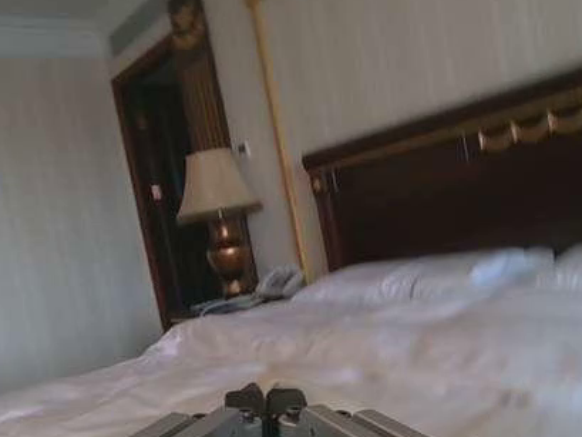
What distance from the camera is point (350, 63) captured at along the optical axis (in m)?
2.37

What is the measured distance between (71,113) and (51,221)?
75.0 cm

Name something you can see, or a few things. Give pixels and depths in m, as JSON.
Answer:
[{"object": "bed", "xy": [413, 348], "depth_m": 1.044}]

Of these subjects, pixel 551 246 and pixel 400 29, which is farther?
pixel 400 29

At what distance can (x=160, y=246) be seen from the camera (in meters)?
3.82

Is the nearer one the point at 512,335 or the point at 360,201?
the point at 512,335

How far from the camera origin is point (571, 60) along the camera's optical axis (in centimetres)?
177.9

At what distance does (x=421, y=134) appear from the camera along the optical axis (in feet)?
6.93

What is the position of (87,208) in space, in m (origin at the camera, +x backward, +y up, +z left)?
(-3.640, 0.069, 1.356)

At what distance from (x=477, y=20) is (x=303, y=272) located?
4.234ft

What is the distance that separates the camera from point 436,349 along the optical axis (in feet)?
3.29

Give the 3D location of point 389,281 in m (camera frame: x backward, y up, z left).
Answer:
(-1.868, -0.208, -0.317)

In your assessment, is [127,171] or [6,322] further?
[127,171]

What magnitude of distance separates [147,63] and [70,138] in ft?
2.39

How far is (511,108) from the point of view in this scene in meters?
1.87

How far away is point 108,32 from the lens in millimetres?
3779

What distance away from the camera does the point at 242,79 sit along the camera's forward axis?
2864mm

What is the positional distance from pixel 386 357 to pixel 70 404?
723 mm
